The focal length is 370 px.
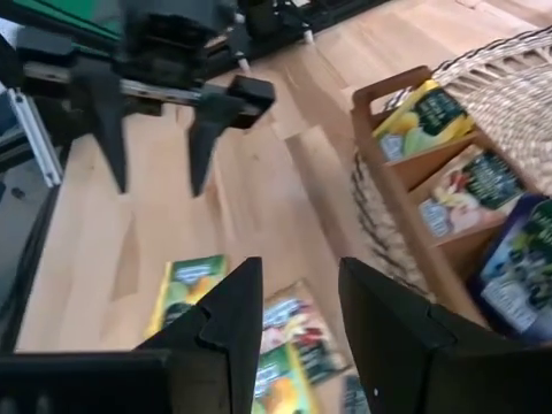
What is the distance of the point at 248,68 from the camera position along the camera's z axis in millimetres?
569

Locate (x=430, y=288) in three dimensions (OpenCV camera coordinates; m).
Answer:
(0.106, 0.056, 0.256)

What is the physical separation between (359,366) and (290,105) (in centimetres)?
41.8

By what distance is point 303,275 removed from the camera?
306 millimetres

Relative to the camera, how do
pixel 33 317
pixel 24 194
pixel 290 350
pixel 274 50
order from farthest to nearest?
pixel 24 194 > pixel 274 50 > pixel 33 317 > pixel 290 350

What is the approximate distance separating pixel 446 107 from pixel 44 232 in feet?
1.541

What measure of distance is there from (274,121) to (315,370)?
30.2cm

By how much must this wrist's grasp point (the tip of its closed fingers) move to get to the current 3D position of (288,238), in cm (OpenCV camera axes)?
(0.1, 1.0, 22.6)

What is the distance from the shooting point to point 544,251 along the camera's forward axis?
19.2 cm

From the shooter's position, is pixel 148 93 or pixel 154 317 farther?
pixel 154 317

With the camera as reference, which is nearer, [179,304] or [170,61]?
[170,61]

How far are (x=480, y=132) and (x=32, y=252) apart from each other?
1.592ft

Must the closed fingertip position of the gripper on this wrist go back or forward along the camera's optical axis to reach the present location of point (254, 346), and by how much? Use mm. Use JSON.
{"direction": "back", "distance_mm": 23}

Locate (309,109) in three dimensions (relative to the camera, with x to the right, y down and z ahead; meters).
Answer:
(0.041, -0.117, 0.452)

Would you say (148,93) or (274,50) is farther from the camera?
(274,50)

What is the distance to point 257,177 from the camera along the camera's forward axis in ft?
1.321

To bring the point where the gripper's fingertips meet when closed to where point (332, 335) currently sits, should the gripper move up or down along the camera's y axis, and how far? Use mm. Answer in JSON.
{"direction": "down", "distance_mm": 73}

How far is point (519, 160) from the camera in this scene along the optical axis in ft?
0.996

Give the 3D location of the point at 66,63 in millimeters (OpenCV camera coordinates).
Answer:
(-136, -93, 238)

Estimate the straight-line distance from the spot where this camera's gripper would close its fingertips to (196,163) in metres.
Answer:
0.188

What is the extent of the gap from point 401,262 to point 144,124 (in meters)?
0.440

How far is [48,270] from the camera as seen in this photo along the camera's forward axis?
410 mm

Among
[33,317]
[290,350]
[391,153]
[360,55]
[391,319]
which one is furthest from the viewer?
[360,55]

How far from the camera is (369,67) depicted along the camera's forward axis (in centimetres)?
47.1

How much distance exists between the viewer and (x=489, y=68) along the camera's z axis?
1.271ft

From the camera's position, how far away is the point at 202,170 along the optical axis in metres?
0.273

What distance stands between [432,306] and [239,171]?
355mm
